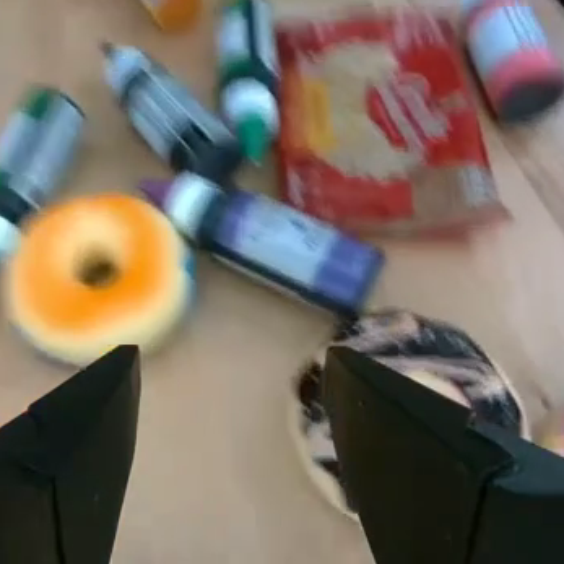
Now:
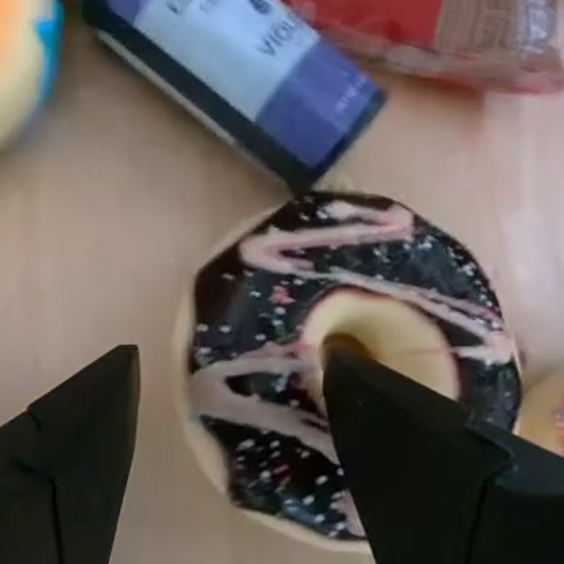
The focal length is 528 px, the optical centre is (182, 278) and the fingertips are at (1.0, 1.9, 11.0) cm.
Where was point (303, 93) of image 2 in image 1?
[335, 265]
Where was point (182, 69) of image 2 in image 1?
[266, 267]
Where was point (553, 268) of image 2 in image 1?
[551, 335]
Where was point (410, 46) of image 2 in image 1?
[399, 219]
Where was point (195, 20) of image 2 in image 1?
[267, 241]
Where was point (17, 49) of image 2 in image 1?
[173, 279]
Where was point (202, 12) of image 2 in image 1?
[270, 237]
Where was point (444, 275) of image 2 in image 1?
[443, 346]
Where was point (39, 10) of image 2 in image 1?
[181, 256]
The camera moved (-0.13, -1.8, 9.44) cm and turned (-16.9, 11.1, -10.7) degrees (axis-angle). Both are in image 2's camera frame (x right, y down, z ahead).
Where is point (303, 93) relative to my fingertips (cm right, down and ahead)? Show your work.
In image 1: (335, 265)
Lens distortion: small
Corrected for the turn = (335, 265) rotated by (16.9, -11.1, 10.7) degrees = (247, 127)
Disparity in x = 247 - 303 = -56 px
Pixels from centre = 247 - 182 = 65 px
Depth = (focal length * move right - pixels from centre * move ahead) / disparity = (528 * (-0.13) - 65 * 9.44) / (-56) = (-68.64 - 613.6) / (-56) = -682.24 / (-56) = 12.2 cm
Right of the camera = (x - centre x) * depth / focal length = (303 - 182) * 12.2 / 528 = 2.8 cm
Down from the camera = (y - centre y) * depth / focal length = (93 - 278) * 12.2 / 528 = -4.3 cm
From the fingertips = (right, down, depth) - fingertips = (2.8, -4.3, 12.2) - (1.0, 1.9, 11.0) = (1.8, -6.2, 1.2) cm
Between the fingers? no
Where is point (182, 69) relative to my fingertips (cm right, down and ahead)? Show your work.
In image 1: (266, 267)
Lens distortion: small
Corrected for the turn = (266, 267) rotated by (16.9, -11.1, 10.7) degrees = (180, 114)
Disparity in y = 114 - 69 = 45 px
Pixels from centre = 114 - 278 = -164 px
Depth = (focal length * move down - pixels from centre * move ahead) / disparity = (528 * (-1.8) - (-164) * 9.44) / 45 = (-950.4 - (-1548.16)) / 45 = 597.76 / 45 = 13.3 cm
Right of the camera = (x - centre x) * depth / focal length = (182 - 182) * 13.3 / 528 = 0.0 cm
Down from the camera = (y - centre y) * depth / focal length = (69 - 278) * 13.3 / 528 = -5.3 cm
From the fingertips = (right, down, depth) - fingertips = (0.0, -5.3, 13.3) - (1.0, 1.9, 11.0) = (-1.0, -7.2, 2.3) cm
Between the fingers? no
